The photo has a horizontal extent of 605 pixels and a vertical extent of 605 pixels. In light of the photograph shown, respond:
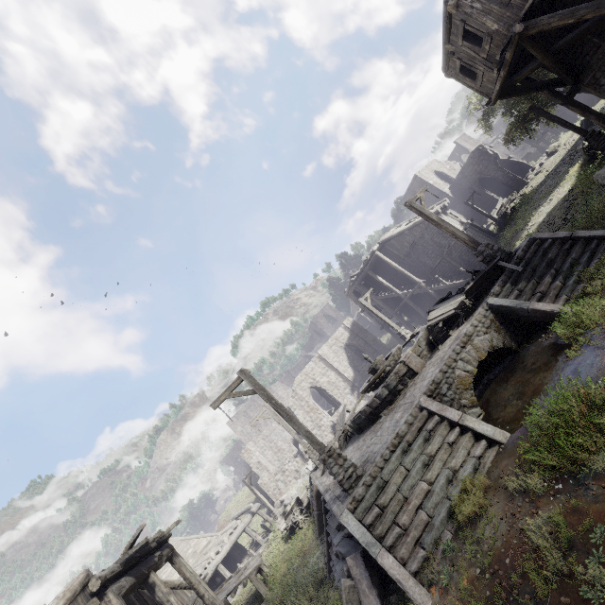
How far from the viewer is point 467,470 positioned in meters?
6.98

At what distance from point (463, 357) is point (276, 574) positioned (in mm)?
14181

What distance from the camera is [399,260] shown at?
103 feet

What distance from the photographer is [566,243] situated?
1055cm

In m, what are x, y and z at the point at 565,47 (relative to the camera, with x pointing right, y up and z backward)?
(10.14, 9.81, -11.65)

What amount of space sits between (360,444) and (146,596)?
1110 cm

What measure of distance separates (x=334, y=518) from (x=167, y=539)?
25.2 feet

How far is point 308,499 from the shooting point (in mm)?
19234

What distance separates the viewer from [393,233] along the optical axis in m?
30.7

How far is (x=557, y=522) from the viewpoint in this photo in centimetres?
441

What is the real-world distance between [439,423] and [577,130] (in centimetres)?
2051

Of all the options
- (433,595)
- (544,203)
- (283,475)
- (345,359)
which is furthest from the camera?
(345,359)

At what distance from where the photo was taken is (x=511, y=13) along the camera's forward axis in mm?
10766

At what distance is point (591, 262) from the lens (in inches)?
376

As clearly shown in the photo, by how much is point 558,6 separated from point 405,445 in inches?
666

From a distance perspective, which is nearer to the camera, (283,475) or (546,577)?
(546,577)

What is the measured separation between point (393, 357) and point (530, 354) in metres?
5.75

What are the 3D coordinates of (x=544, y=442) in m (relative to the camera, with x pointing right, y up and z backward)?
(4.29, -2.49, -5.38)

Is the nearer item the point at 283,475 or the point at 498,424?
the point at 498,424

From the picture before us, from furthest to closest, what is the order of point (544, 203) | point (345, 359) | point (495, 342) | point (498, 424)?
1. point (345, 359)
2. point (544, 203)
3. point (495, 342)
4. point (498, 424)

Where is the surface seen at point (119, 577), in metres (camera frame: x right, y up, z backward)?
(-6.16, -9.26, -10.20)

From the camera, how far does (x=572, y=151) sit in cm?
2591

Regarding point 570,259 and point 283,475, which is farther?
point 283,475
